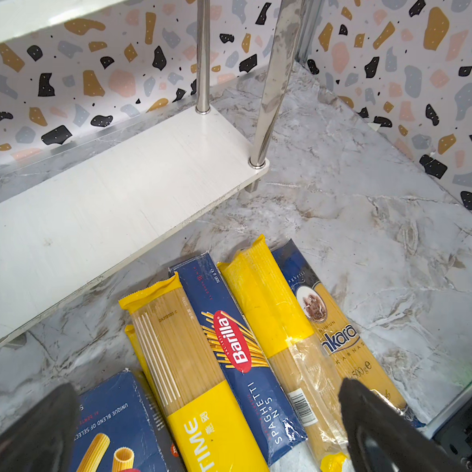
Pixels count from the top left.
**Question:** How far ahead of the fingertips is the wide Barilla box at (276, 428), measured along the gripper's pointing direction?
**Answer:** 129 mm

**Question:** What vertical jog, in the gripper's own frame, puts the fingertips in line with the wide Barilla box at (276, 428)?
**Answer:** Down by 241 mm

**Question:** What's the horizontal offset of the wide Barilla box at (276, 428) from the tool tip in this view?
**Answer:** Right by 80 mm

